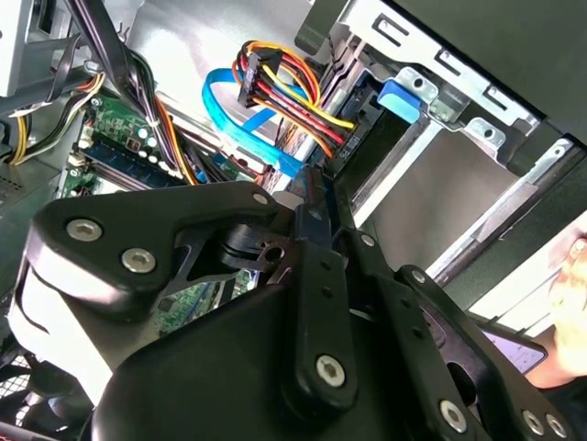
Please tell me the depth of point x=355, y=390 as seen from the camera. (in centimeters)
6.5 centimeters
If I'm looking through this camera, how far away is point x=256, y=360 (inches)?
2.8 inches
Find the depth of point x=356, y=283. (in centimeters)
11.1 centimeters
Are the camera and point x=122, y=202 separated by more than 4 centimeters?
yes
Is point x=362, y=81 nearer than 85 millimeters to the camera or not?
no
